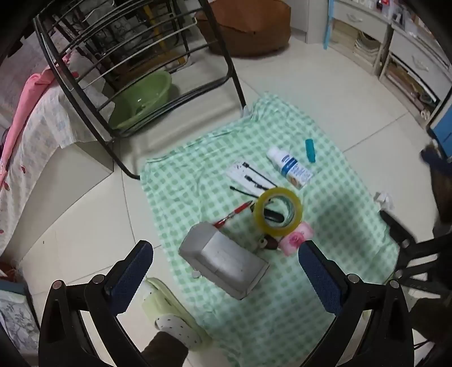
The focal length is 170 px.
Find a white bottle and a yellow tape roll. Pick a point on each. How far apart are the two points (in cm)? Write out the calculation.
White bottle: at (297, 175), depth ≈ 41.1 cm
Yellow tape roll: at (283, 194), depth ≈ 40.5 cm
Gap across the image ≈ 6.4 cm
Depth gap = 41.1 − 40.5 = 0.6 cm
Straight-line distance = √(gap across the image² + depth gap²) = √(6.4² + 0.6²) = 6.4 cm
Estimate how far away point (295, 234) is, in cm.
39.9
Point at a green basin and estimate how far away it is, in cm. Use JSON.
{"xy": [141, 98], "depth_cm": 68.5}
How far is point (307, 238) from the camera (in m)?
0.393
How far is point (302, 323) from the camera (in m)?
0.314
